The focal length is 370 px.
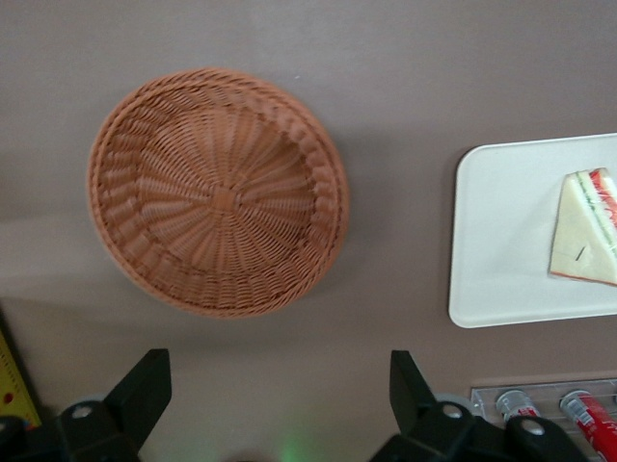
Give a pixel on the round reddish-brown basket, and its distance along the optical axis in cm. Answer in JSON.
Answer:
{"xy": [217, 192], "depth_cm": 46.2}

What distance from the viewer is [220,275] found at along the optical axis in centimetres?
49.9

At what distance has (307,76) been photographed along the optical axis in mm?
423

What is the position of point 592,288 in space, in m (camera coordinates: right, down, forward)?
(0.406, 0.075, 0.536)

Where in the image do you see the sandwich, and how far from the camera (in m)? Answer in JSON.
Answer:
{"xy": [588, 226], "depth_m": 0.492}

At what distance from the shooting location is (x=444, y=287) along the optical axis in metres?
0.533

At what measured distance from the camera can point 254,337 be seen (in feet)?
1.832

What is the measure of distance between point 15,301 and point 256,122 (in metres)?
0.433

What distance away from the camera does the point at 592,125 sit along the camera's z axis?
451 millimetres

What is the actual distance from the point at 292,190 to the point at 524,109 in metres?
0.294

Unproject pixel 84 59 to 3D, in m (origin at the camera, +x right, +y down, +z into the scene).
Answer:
(-0.252, -0.197, 0.412)

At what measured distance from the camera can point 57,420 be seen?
0.102m

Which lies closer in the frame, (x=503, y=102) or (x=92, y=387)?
(x=503, y=102)

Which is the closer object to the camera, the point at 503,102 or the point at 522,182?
the point at 503,102

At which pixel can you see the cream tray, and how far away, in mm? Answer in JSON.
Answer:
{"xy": [501, 242], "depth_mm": 505}

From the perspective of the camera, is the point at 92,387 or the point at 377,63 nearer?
the point at 377,63

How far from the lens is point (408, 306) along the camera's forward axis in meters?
0.544

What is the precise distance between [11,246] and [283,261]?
36.5 cm

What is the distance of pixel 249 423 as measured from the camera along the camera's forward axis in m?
0.625

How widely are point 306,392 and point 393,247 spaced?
0.281 m
